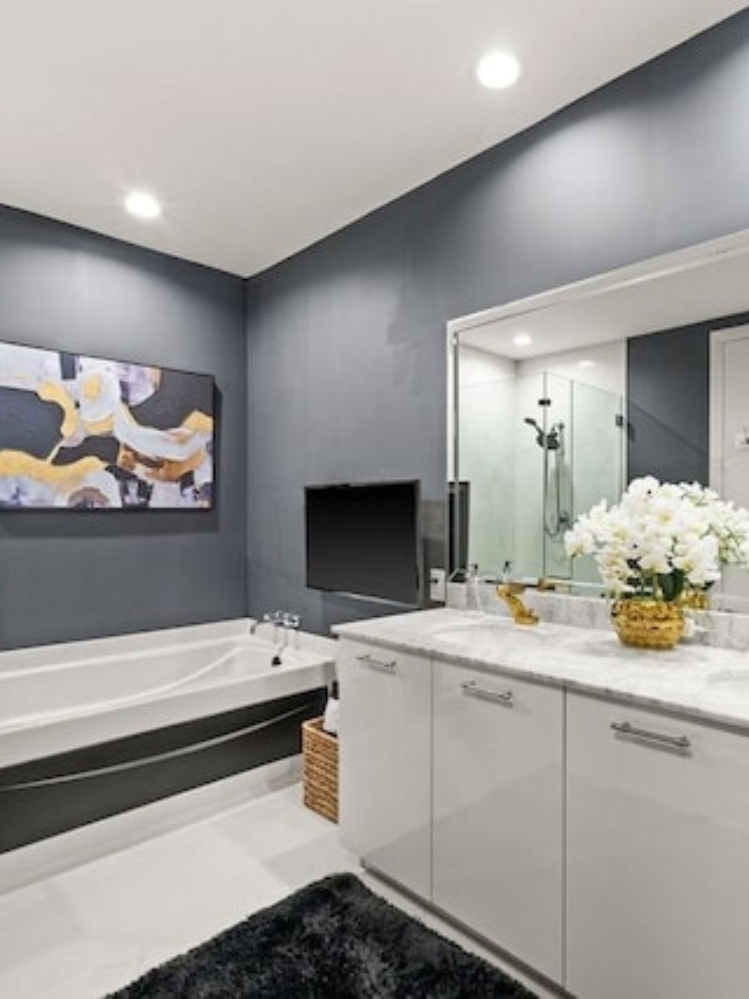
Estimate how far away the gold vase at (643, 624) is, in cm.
177.8
